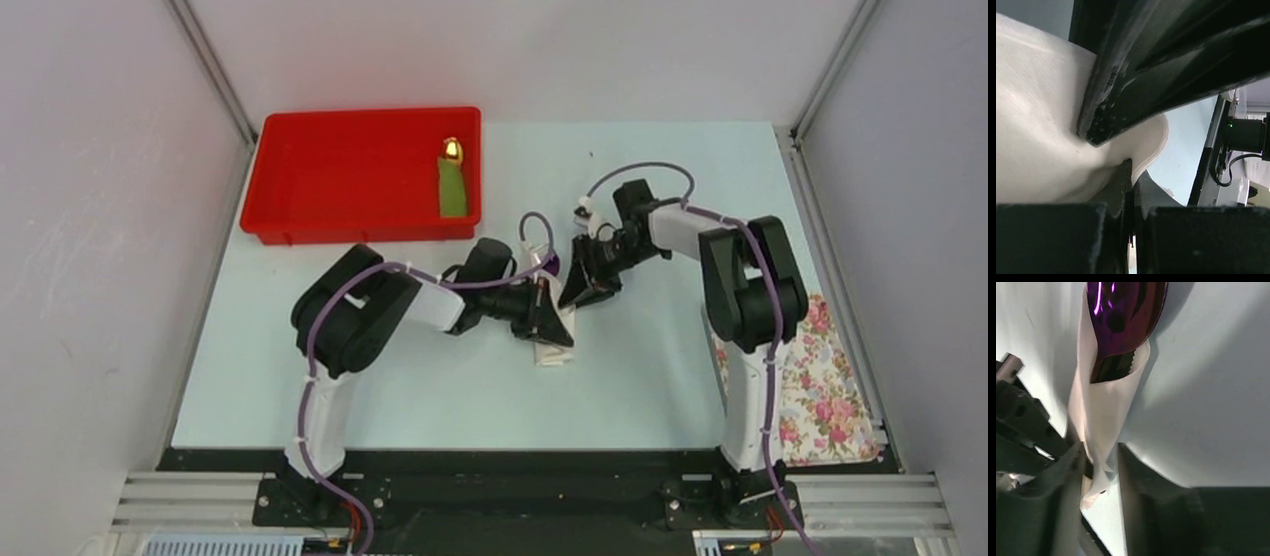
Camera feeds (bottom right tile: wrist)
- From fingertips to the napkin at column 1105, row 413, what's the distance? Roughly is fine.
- 3 cm
